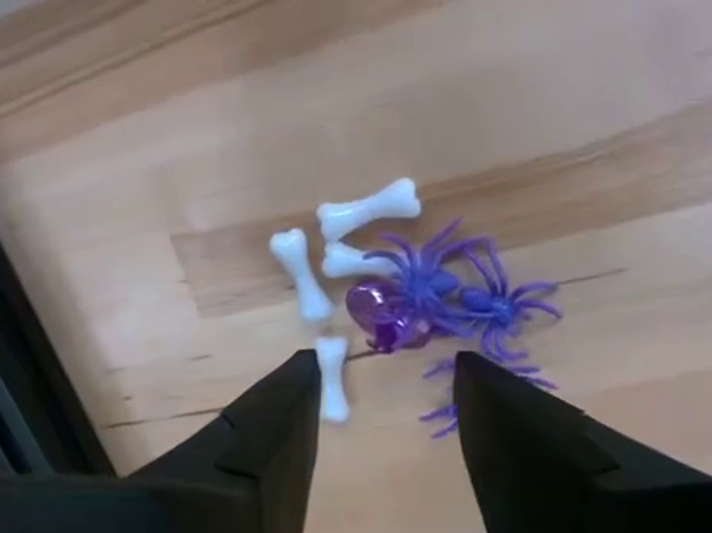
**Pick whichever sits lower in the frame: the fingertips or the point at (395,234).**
the fingertips

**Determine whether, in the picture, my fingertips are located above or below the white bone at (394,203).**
below

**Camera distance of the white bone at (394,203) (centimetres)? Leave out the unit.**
12.2

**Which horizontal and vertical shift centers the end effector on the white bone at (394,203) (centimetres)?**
right by 0.1 and up by 3.3

